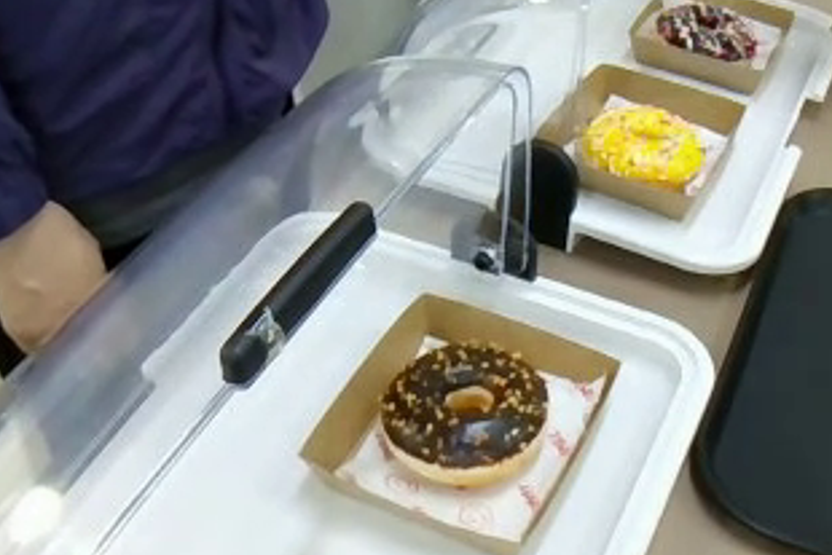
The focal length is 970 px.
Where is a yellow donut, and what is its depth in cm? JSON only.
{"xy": [637, 143], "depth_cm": 69.9}
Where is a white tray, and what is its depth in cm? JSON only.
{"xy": [237, 500], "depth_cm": 51.4}
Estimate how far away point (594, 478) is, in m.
0.54
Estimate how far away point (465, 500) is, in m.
0.52
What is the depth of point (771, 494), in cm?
53.7
